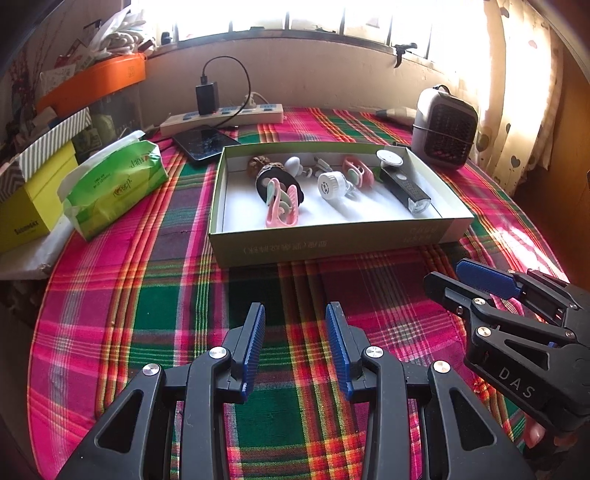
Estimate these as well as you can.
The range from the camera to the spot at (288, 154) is 9.8 in.
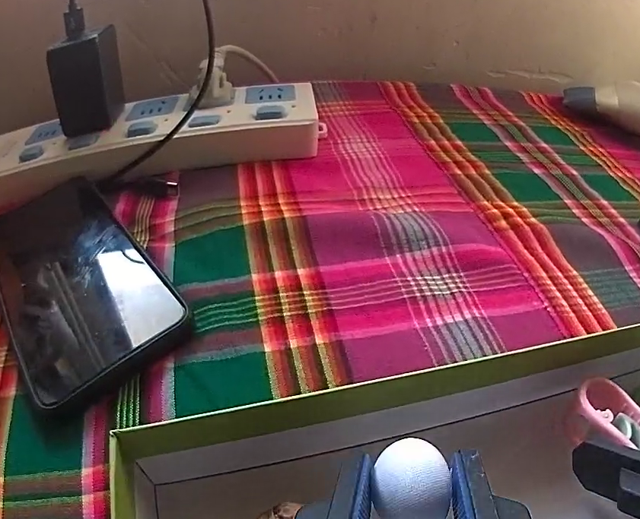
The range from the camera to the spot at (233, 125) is 10.7 in.
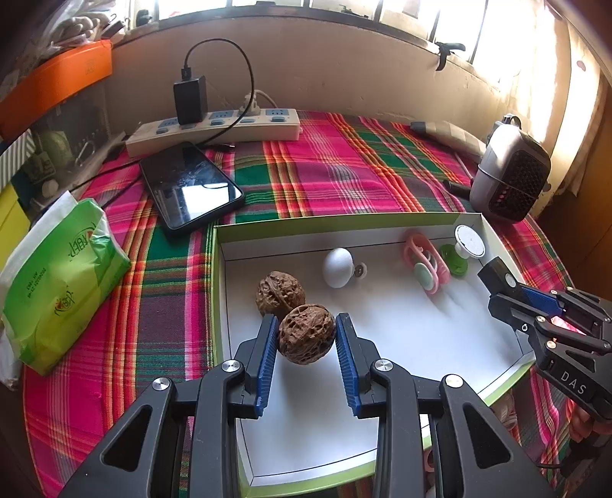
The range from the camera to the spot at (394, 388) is 2.5 in.
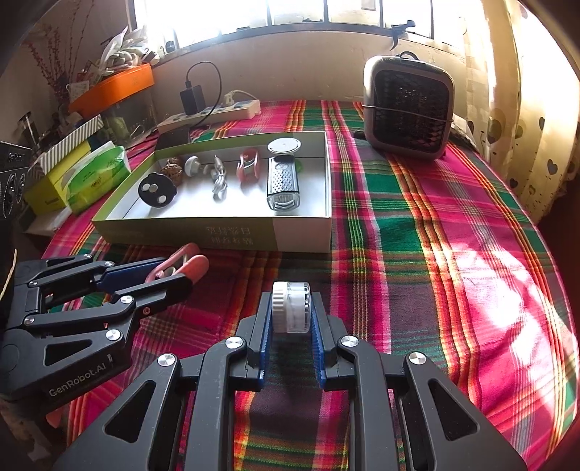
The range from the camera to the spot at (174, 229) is 6.2 in.
